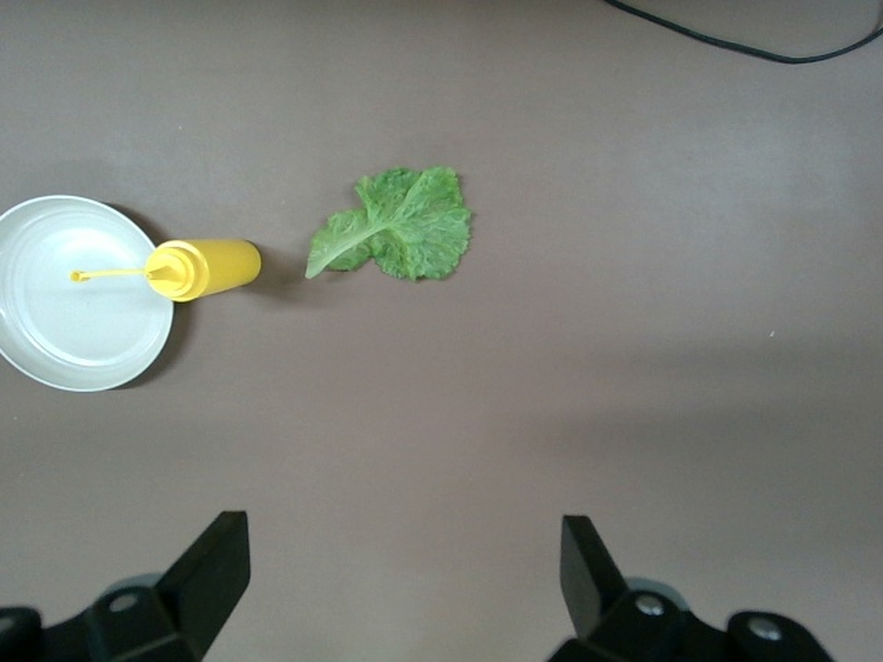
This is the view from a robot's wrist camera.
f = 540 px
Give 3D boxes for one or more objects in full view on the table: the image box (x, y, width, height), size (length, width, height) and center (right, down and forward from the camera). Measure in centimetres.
green lettuce leaf: [306, 167, 166, 113]; [15.4, 10.7, 3.8]; [-5.1, -10.6, 52.7] cm

